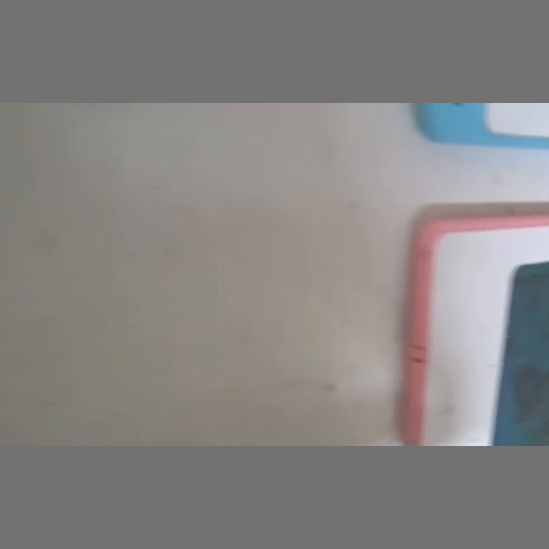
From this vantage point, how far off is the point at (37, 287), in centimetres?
About 8.0 cm

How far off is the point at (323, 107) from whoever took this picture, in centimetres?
About 8.9 cm

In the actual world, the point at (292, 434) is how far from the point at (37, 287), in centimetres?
About 5.4 cm

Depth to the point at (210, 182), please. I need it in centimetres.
About 8.6 cm

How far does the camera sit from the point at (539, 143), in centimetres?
About 10.5 cm

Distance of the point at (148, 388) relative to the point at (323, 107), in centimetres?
About 5.7 cm

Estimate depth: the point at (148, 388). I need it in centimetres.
About 8.8 cm

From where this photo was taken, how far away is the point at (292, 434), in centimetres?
About 10.0 cm

